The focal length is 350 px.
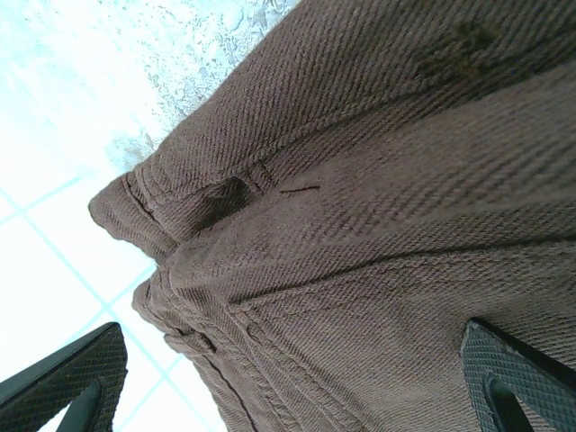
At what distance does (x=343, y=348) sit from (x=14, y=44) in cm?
17.9

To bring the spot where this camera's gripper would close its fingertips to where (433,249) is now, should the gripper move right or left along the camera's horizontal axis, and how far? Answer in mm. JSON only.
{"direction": "right", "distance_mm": 31}

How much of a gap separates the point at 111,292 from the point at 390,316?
0.743ft

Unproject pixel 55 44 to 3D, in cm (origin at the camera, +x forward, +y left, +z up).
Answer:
(13.2, 8.7, 6.6)

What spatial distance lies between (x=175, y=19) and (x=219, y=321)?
105 millimetres

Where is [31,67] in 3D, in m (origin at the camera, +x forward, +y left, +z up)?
(0.152, 0.111, 0.066)

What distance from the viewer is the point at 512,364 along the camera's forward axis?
7.3 centimetres

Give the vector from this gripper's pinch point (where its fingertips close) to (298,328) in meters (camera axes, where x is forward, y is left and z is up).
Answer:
(0.016, -0.002, -0.002)

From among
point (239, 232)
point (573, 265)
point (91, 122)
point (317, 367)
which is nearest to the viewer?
point (573, 265)

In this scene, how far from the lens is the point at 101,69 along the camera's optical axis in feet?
0.411

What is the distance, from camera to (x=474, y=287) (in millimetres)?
78

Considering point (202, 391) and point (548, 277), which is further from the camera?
point (202, 391)

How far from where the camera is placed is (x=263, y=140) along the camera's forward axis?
85 millimetres

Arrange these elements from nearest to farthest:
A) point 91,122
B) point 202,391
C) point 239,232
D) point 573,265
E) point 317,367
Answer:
point 573,265 → point 239,232 → point 317,367 → point 91,122 → point 202,391

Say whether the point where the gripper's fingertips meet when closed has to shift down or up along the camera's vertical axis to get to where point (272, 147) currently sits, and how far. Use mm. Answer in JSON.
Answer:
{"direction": "up", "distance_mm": 50}

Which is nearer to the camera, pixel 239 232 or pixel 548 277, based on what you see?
pixel 548 277

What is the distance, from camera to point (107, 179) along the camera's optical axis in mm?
176

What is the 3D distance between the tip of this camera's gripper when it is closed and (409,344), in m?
0.033

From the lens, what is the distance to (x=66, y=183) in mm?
247

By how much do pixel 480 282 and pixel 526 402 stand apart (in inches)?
0.96

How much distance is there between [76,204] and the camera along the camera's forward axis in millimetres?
250

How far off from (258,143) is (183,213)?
45 mm

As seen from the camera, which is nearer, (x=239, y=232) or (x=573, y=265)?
(x=573, y=265)

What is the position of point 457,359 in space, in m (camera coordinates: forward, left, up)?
(0.099, -0.048, -0.040)

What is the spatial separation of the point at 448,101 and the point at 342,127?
0.069 feet

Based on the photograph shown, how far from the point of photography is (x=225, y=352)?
15.8 centimetres

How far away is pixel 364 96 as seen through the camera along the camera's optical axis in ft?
0.224
